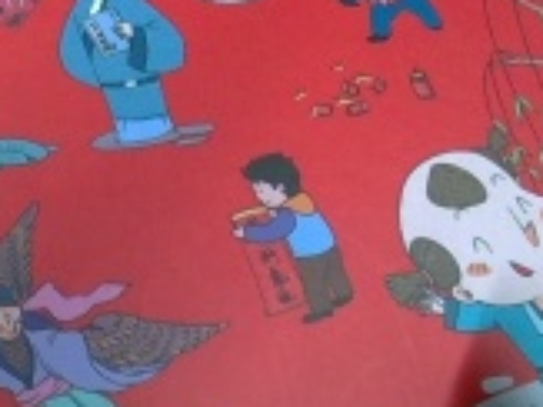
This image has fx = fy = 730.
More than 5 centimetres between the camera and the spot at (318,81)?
yes
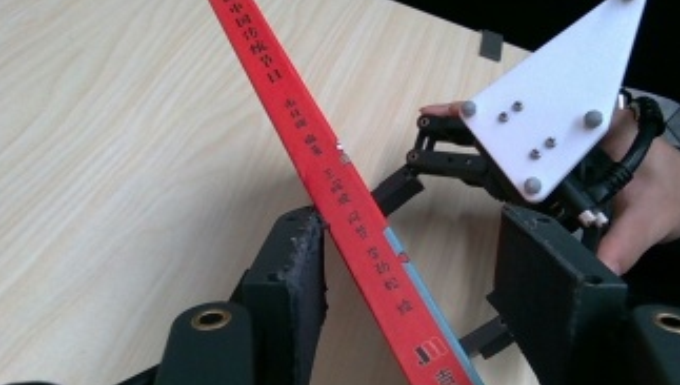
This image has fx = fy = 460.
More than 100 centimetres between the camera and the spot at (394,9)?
no
